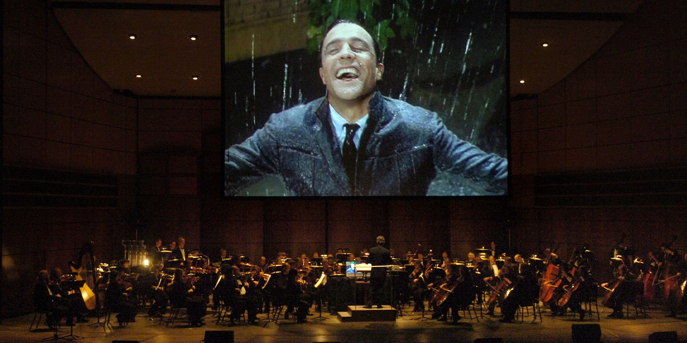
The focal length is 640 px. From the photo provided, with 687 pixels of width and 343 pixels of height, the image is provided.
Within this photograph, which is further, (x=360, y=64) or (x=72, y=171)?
(x=72, y=171)

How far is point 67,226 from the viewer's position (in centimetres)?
1480

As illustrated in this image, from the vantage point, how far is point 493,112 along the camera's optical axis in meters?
11.9

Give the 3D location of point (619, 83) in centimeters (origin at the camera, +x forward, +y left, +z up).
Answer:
(1477, -639, 204)

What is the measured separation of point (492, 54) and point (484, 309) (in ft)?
17.7

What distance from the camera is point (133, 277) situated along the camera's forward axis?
1273 cm

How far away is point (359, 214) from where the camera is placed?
61.1 ft

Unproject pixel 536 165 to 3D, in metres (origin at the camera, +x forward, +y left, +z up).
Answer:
(17.89, -5.39, 0.18)

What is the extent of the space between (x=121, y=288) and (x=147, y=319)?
4.04ft

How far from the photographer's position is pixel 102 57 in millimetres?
15227

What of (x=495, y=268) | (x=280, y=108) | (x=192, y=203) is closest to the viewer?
(x=280, y=108)

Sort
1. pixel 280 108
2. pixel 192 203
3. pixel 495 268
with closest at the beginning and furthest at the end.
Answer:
1. pixel 280 108
2. pixel 495 268
3. pixel 192 203

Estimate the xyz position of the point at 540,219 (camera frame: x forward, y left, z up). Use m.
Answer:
(17.70, -5.47, -1.34)

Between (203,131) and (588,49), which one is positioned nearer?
(588,49)

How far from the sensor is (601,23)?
46.3ft

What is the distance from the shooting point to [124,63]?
1554cm

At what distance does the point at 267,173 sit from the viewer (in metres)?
11.6

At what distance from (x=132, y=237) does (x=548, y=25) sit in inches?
476

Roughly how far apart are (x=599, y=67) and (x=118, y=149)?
41.5 feet

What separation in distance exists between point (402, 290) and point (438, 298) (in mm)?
1445

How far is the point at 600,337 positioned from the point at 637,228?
578 centimetres

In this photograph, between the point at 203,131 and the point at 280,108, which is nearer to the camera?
the point at 280,108

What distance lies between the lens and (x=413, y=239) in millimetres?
18531
